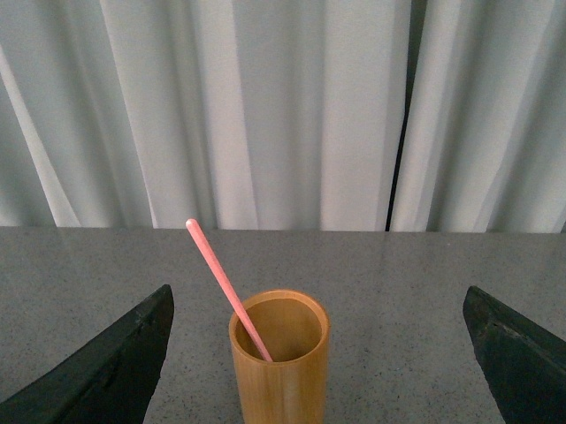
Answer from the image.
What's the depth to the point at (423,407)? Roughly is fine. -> 35 centimetres.
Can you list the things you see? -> Cup, pink stick, curtains, dark grey surface, black gripper fingers
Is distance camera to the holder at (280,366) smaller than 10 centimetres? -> No.
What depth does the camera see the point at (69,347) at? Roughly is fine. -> It's roughly 42 centimetres from the lens.
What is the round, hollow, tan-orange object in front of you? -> A cup
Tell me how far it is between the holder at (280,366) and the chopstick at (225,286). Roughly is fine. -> Estimated: 7 centimetres.
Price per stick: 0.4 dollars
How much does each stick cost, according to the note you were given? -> Each stick costs 0.4 dollars.
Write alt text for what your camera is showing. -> A pink stick leans in a tan-orange cup on a dark grey surface, with pale curtains behind and black gripper fingers on either side.
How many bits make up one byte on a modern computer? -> Eight bits
